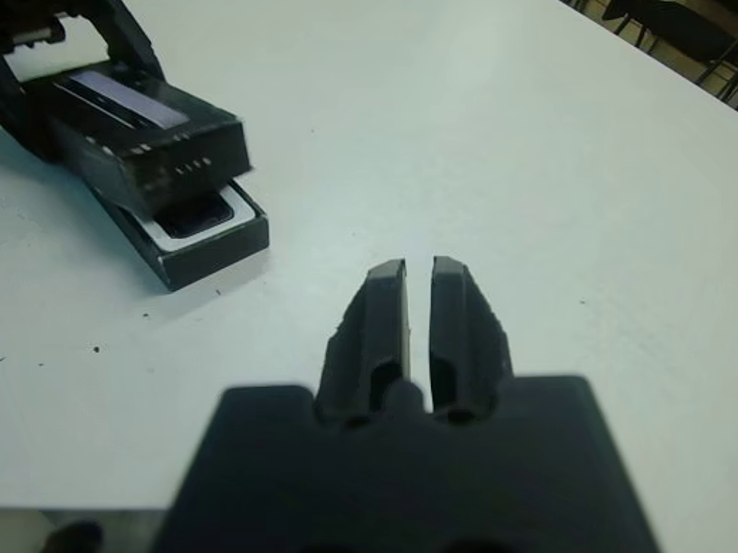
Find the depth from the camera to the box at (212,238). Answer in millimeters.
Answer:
Around 189 millimeters
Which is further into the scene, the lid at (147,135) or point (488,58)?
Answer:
Point (488,58)
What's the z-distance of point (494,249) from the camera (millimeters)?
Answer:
Around 242 millimeters
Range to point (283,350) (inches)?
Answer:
Around 7 inches
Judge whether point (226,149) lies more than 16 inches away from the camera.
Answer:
No
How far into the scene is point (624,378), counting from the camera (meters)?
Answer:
Around 0.20 meters
